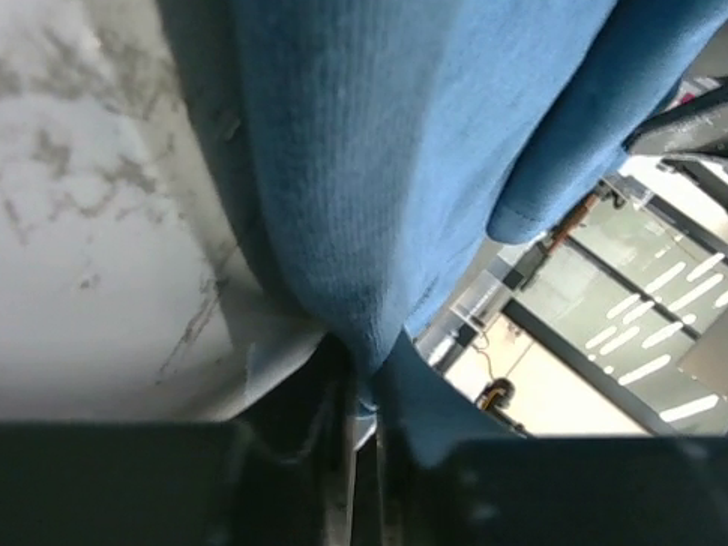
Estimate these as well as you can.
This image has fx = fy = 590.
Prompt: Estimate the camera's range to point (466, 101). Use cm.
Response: Maybe 8.6 cm.

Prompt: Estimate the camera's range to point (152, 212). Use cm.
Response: Maybe 5.0 cm.

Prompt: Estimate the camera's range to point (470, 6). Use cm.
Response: Maybe 6.3 cm.

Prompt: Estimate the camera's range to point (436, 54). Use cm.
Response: Maybe 5.8 cm.

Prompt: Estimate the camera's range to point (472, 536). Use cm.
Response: Maybe 3.3 cm.

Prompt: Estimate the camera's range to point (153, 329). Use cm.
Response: Maybe 6.7 cm.

